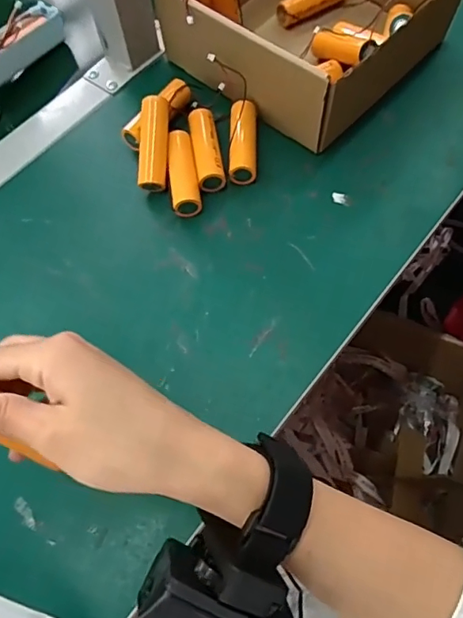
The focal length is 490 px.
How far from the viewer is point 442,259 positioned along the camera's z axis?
117.3 centimetres

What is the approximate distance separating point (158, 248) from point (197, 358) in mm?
95

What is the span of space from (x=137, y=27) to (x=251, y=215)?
0.664 feet

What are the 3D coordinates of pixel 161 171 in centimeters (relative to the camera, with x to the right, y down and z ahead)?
(-5.5, -10.8, 38.8)

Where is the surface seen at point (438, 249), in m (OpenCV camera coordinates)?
(0.494, -0.141, 1.176)

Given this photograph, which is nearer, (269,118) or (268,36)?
(269,118)

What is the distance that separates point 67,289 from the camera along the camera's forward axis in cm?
36.4

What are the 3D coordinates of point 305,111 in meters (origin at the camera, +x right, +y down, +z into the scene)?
(0.056, -0.151, 0.377)

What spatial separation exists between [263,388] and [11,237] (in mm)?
224

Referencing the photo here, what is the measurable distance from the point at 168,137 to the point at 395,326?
803 millimetres

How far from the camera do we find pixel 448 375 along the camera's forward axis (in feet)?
3.065

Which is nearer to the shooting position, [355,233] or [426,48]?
[355,233]

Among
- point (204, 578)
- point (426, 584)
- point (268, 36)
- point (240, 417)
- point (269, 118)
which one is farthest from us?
point (268, 36)

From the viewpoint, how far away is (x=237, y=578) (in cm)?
20.1

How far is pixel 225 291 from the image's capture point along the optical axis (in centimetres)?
35.9

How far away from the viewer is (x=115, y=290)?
363 mm

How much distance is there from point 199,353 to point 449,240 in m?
1.026

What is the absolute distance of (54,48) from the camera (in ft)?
1.582

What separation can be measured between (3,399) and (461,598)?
23.5cm

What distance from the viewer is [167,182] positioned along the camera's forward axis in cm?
38.8

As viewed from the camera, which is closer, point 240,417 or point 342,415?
point 240,417

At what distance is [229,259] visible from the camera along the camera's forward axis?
371 millimetres

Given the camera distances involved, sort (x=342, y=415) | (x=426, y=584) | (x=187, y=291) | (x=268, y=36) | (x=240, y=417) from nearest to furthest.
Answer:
(x=426, y=584) < (x=240, y=417) < (x=187, y=291) < (x=268, y=36) < (x=342, y=415)
